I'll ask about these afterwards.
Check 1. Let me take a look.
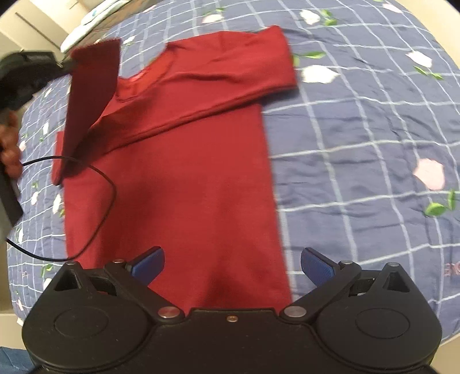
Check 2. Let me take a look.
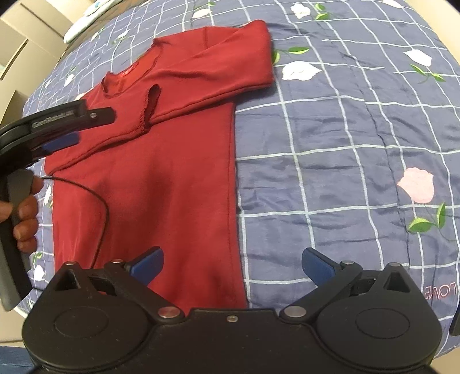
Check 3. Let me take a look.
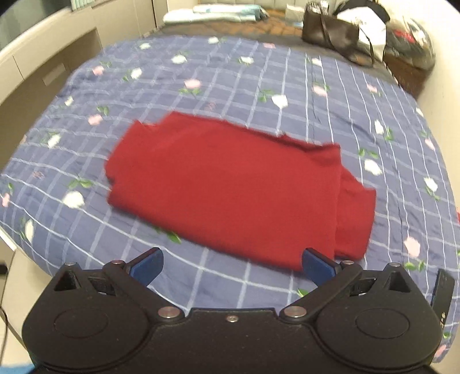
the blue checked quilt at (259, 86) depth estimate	55.8 cm
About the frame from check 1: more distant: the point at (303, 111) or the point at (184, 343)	The point at (303, 111)
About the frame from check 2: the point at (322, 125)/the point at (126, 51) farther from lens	The point at (126, 51)
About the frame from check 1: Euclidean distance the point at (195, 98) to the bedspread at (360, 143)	23.6 cm
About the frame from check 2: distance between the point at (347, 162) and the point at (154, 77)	32.0 cm
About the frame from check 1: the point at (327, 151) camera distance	23.0 cm
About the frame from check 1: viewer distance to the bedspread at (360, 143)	22.0 cm
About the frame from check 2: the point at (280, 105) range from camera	23.9 cm
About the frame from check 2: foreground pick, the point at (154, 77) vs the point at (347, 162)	The point at (347, 162)
